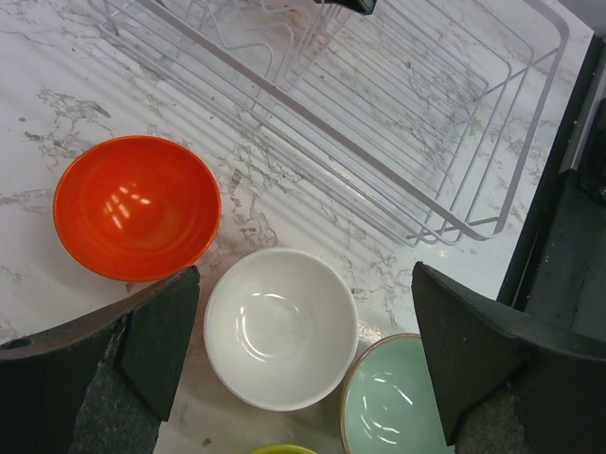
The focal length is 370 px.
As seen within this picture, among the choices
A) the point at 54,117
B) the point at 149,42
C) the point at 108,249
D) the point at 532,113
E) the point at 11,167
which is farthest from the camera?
the point at 532,113

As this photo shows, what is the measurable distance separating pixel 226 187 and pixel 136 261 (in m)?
0.11

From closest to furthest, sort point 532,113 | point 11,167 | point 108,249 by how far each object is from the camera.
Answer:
point 108,249 → point 11,167 → point 532,113

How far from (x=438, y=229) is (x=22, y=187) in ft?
1.29

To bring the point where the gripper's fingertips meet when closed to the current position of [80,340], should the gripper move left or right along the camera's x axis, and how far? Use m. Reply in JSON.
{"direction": "left", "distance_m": 0.047}

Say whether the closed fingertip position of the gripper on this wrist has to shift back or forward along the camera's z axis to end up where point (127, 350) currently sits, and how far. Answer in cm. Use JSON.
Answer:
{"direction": "back", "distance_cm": 5.8}

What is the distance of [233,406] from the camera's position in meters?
0.30

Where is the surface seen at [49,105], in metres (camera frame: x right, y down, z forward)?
(-0.229, -0.109, 0.324)

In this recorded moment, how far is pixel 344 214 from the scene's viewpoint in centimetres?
37.9

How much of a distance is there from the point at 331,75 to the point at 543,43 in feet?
1.28

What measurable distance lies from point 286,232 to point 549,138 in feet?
1.35

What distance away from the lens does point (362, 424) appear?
291 millimetres

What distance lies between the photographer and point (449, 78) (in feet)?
1.60

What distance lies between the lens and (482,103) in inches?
19.39

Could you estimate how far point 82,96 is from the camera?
336 mm

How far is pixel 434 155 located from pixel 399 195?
78 millimetres

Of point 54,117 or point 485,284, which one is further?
point 485,284

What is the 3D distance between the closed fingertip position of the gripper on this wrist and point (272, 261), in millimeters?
147

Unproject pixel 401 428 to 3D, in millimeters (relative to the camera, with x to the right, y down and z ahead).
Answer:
(75, 164, 301)

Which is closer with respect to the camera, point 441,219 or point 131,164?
point 131,164

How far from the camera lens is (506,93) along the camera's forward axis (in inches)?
20.22

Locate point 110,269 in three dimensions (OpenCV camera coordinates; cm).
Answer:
(-13.7, 2.8, 25.5)

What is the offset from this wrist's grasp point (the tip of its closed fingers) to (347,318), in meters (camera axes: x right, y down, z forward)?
(0.033, 0.052, 0.143)

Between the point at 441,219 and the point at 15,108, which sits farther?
the point at 441,219

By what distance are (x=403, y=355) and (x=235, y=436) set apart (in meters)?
0.15

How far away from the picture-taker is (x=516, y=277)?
0.43 meters

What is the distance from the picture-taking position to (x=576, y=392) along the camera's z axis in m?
0.06
